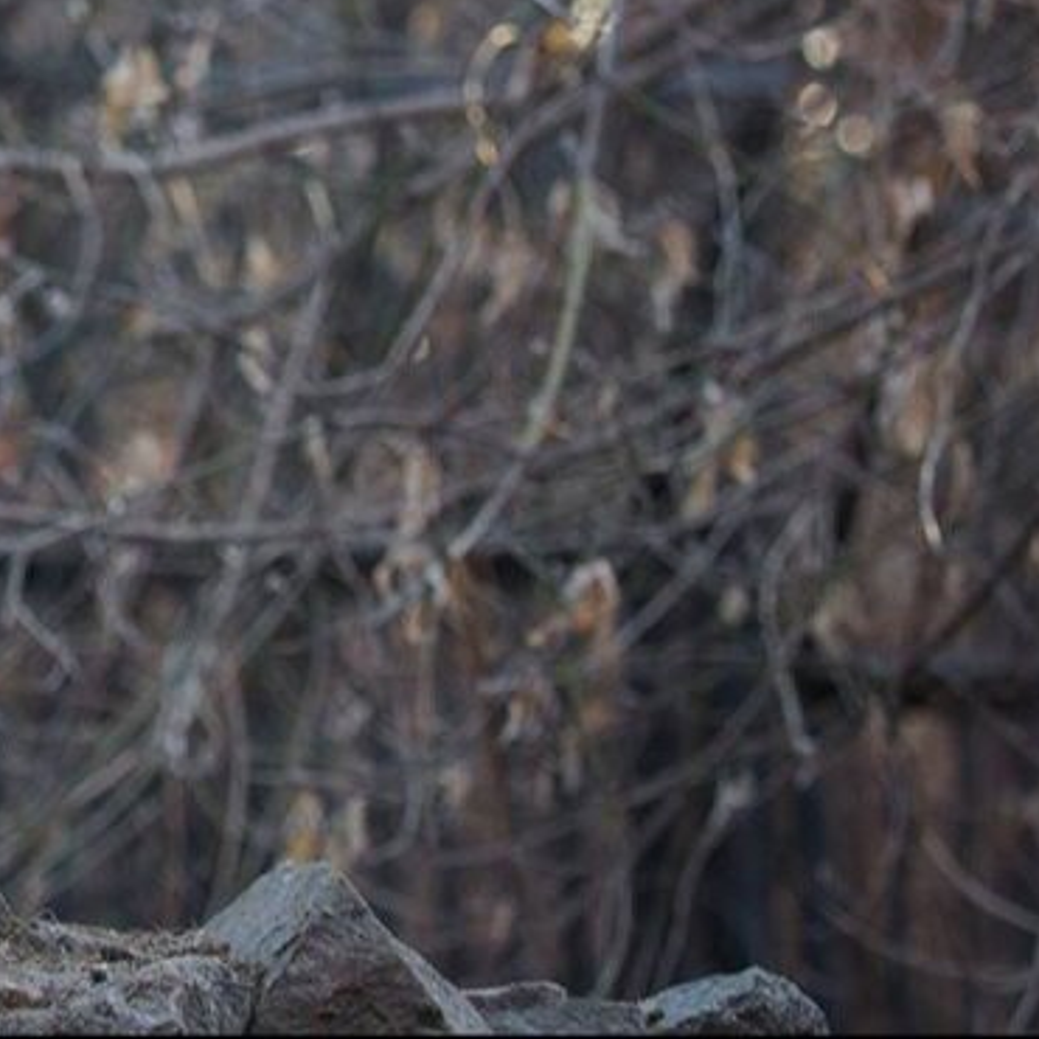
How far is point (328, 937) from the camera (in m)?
12.375
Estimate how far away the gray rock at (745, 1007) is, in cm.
1333.6
